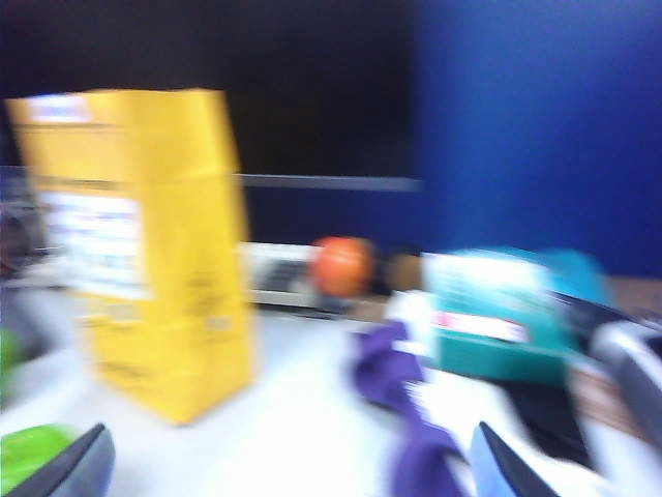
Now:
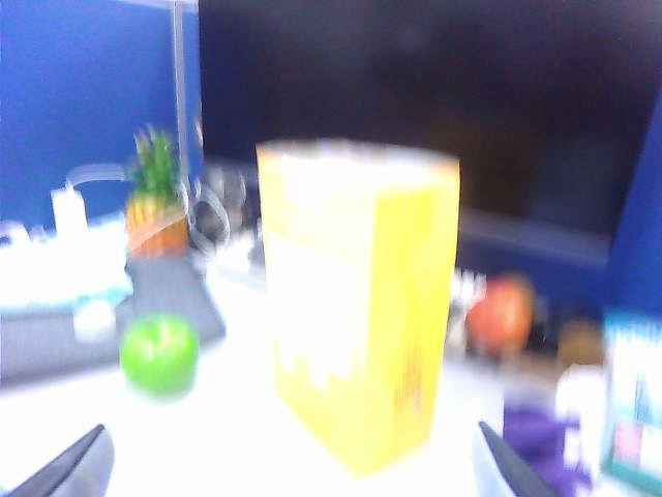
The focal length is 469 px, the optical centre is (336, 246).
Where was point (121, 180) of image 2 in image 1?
out of view
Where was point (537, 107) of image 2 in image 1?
[332, 60]
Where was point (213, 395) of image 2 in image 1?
[35, 398]
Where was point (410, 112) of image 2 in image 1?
[219, 80]
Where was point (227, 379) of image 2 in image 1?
[52, 381]
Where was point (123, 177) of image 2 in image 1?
out of view
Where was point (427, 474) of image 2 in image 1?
[281, 412]
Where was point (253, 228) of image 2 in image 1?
hidden
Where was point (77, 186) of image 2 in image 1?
out of view
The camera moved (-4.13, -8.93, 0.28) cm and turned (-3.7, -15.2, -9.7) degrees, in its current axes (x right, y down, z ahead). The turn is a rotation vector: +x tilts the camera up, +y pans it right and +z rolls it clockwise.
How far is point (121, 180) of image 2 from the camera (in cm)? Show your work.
Match in image 1: out of view, so can't triangulate
Depth ≈ 92.7 cm
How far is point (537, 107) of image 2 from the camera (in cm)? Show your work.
Match in image 1: (332, 60)
Lens distortion: small
With the camera's turn undone = (332, 60) rotated by (3.7, 15.2, 9.7) degrees = (498, 28)
Parallax in y = 28 − 107 = -79 px
Pixels from centre = 28 − 246 = -218 px
Depth = (focal length × move down − pixels from centre × move ahead) / parallax = (469 × (-8.93) − (-218) × 0.28) / (-79) = (-4188.17 − (-61.04)) / (-79) = -4127.13 / (-79) = 52.2 cm
